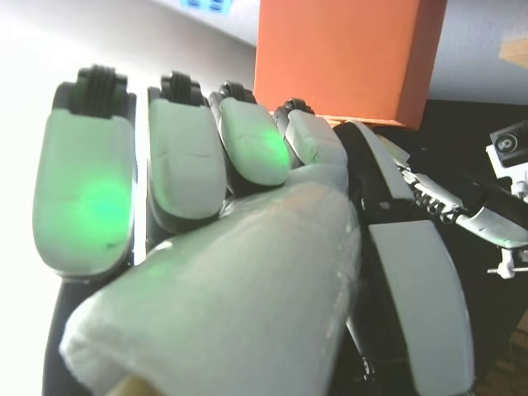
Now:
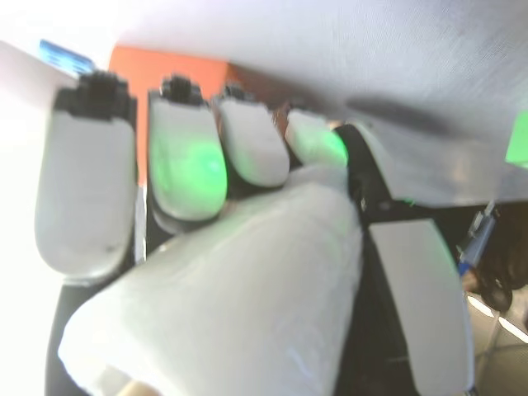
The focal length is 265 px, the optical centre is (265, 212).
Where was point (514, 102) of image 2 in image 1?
out of view
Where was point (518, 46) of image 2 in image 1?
out of view
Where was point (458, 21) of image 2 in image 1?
out of view
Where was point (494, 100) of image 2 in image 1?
out of view
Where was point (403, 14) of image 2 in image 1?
out of view
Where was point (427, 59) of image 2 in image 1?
out of view
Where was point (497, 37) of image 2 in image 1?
out of view
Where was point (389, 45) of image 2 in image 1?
out of view
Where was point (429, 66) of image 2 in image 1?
out of view
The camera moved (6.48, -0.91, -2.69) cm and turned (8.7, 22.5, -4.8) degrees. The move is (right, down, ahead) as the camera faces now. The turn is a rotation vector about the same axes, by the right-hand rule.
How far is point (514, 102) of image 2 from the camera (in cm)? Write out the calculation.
Match in image 1: out of view, so can't triangulate
Depth ≈ 13.1 cm
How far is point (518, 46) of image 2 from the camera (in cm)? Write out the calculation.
Match in image 1: out of view, so can't triangulate
Depth ≈ 9.6 cm
